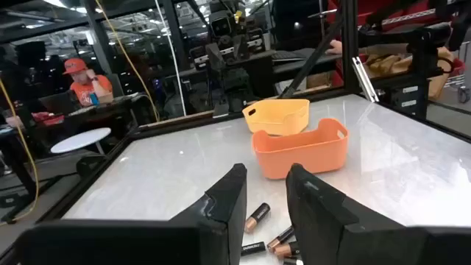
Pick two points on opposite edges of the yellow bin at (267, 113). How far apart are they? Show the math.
Real span: about 15.7 cm
Opposite edges: (245, 117), (308, 117)
Span in pixels = 308 - 245 = 63 px
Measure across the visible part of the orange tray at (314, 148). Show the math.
Real span: about 14.2 cm
Opposite edges: (257, 158), (346, 140)
Span in pixels = sqrt((346 - 257)^2 + (158 - 140)^2) = 91 px
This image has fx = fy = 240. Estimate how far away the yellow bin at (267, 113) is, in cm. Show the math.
Depth = focal length * real span / span in pixels = 240 * 15.7 / 63 = 59.8 cm
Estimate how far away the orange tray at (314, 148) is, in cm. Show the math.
Depth = focal length * real span / span in pixels = 240 * 14.2 / 91 = 37.5 cm
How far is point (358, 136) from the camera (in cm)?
49.8
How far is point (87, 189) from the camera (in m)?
0.532
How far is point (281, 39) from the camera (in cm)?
251.7
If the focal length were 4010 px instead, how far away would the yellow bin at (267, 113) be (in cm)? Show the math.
Depth = focal length * real span / span in pixels = 4010 * 15.7 / 63 = 999.3 cm
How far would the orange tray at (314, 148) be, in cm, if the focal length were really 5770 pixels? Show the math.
Depth = focal length * real span / span in pixels = 5770 * 14.2 / 91 = 900.4 cm
